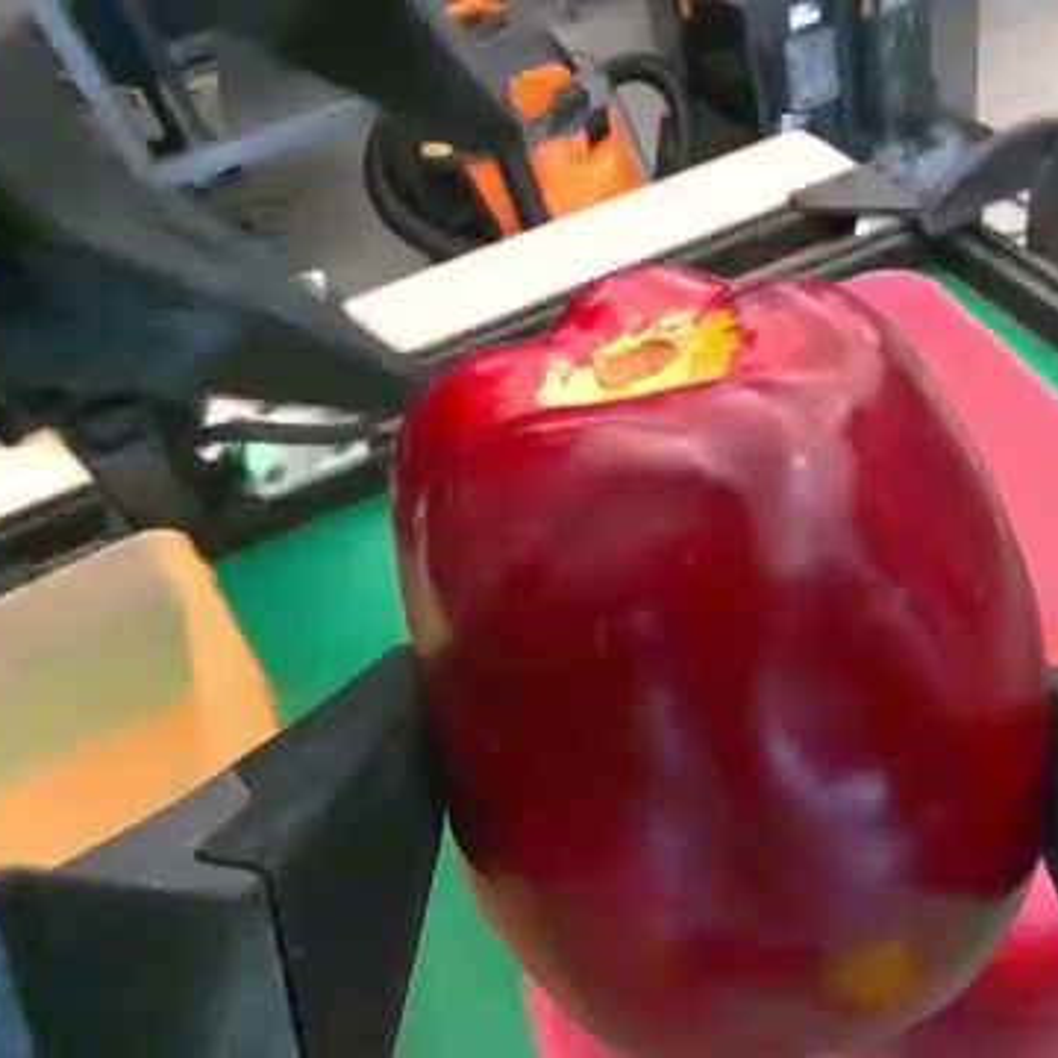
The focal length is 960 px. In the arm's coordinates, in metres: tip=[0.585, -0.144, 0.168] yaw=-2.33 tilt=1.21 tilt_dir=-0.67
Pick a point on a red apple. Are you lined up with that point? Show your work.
Red apple: pixel (718, 603)
Spot straight below the gripper: (761, 697)
Error right in the image ≈ 0.001 m
Error up in the image ≈ -0.016 m (measured parallel to the ground, though from here the point appears above the landing spot)
Image right, in the arm's axes = (cos(yaw), sin(yaw)) = (cos(-2.33), sin(-2.33)) = (-0.688, -0.725)
Image up, in the arm's axes = (-sin(yaw), cos(yaw)) = (0.725, -0.688)
Move = error right × image right + error up × image up = 0.001 × (-0.688, -0.725) + (-0.016) × (0.725, -0.688) = (-0.012, 0.010) m
Goal = tip + move = (0.585, -0.144) + (-0.012, 0.010) = (0.573, -0.134) m
Distance to move = √((-0.012)² + 0.010²) = 0.016 m
Lined up (within 0.02 m)? 0.016 < 0.02, so yes
